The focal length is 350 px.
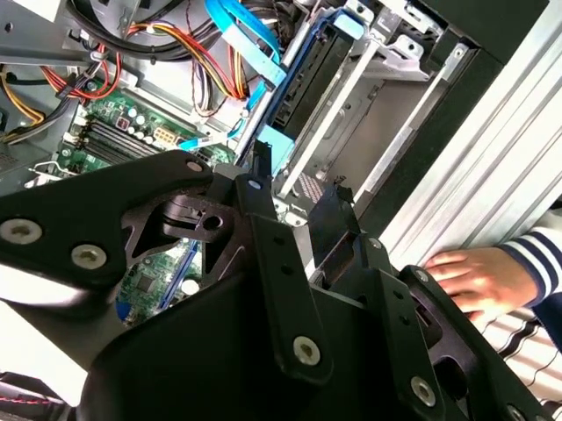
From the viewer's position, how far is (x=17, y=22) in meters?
0.204

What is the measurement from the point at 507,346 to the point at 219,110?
55.1cm

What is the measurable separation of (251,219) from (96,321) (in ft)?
0.141

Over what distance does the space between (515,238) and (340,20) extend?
1.228 feet

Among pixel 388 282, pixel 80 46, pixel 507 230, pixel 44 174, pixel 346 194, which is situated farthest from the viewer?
pixel 507 230

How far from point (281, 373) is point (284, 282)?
0.020 meters

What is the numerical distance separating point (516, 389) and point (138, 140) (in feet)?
1.119

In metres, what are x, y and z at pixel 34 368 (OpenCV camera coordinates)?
(-0.044, 0.029, 0.062)

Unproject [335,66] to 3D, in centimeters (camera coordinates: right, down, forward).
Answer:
(3.2, -8.4, 20.3)

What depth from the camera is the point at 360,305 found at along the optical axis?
0.304 ft

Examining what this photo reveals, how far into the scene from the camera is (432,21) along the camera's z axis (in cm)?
18.3

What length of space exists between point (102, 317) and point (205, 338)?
0.020 metres

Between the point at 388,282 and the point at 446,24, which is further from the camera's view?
the point at 446,24

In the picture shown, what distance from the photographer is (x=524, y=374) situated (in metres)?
0.502

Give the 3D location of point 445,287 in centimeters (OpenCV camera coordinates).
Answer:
(19.4, 9.2, 40.3)

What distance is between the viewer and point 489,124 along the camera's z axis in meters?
0.373

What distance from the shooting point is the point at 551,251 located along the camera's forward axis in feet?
1.318

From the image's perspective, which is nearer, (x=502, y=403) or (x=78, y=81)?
(x=502, y=403)

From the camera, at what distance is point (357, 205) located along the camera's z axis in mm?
219

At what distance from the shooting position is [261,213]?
0.102 m

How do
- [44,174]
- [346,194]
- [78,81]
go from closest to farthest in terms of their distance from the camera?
[346,194] → [78,81] → [44,174]

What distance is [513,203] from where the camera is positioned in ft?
1.337

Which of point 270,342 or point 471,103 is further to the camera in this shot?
point 471,103
